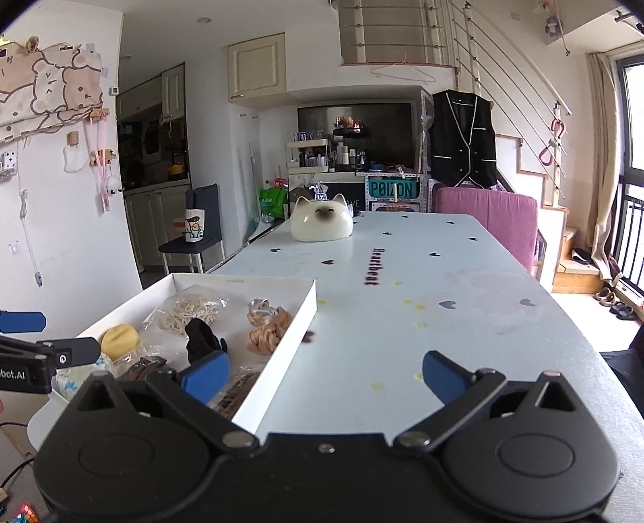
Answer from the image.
the table seen at column 442, row 305/the tray seen at column 297, row 326 closer to camera: the tray
further back: the point at column 210, row 180 or the point at column 451, row 137: the point at column 210, row 180
the point at column 122, row 170 observed depth: 265 cm
the point at column 203, row 163 vs the point at column 360, row 73 nearer: the point at column 360, row 73
real distance the table seen at column 442, row 305 to the tray seen at column 297, row 326: 24 cm
the point at column 319, row 132 distance from viewpoint: 211 cm
camera depth of the point at column 135, row 104: 210 cm
distance from the point at column 135, row 104 to the point at column 122, row 170: 86 cm
